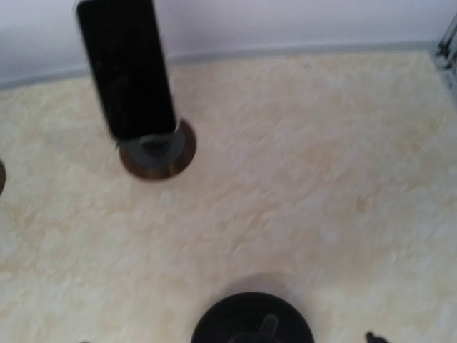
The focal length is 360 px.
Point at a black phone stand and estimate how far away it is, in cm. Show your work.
Pixel: (161, 158)
Edge pixels: (125, 167), (195, 141)
Apparent span = sqrt((195 - 125)^2 + (167 - 141)^2) = 75 px
Real span: about 9.0 cm
Distance = focal length * real span / apparent span = 360 * 9.0 / 75 = 43.2 cm
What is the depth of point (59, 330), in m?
0.338
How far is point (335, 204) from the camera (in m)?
0.396
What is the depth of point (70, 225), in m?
0.394
